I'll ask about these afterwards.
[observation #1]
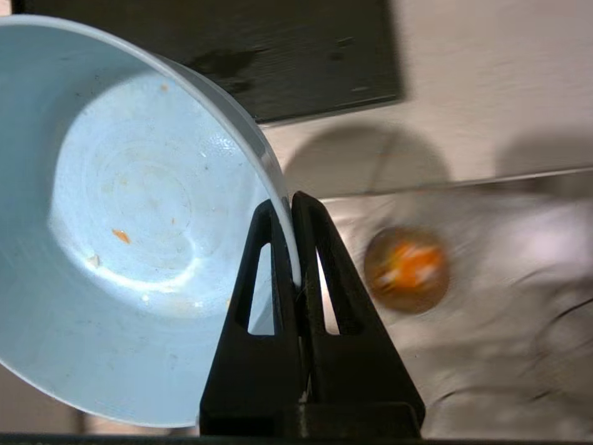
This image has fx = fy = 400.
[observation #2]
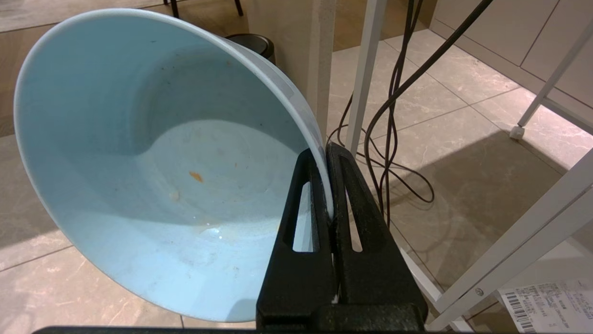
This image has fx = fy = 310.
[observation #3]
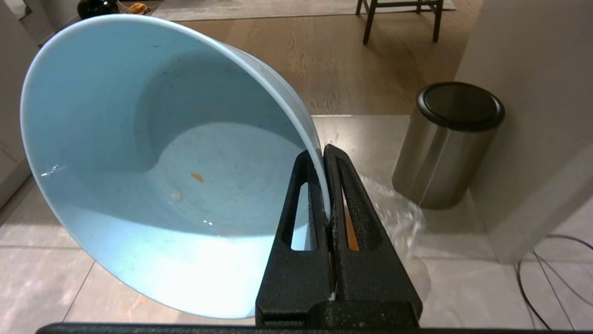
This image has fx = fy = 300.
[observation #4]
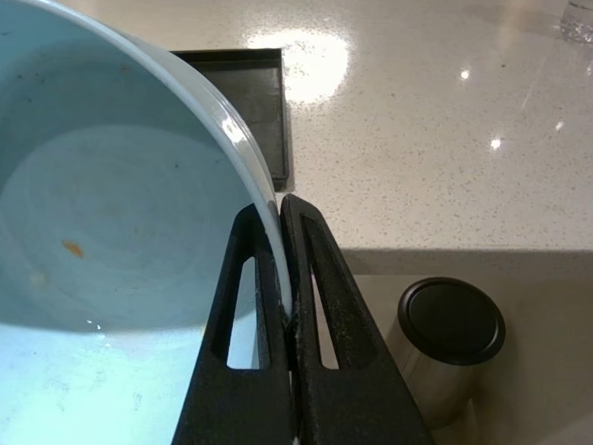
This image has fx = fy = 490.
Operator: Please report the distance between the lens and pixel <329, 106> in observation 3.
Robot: Depth: 129 centimetres.
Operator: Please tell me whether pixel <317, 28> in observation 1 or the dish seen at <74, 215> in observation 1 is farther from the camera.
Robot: That's pixel <317, 28> in observation 1.
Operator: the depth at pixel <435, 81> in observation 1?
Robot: Depth: 33 centimetres.
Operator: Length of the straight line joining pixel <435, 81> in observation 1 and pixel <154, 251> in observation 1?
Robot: Around 25 centimetres, point to point.
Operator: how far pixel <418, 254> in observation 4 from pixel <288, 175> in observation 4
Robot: Around 14 centimetres, point to point.
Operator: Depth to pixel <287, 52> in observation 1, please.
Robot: It's 35 centimetres away.
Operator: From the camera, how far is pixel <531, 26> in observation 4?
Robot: That's 71 centimetres.
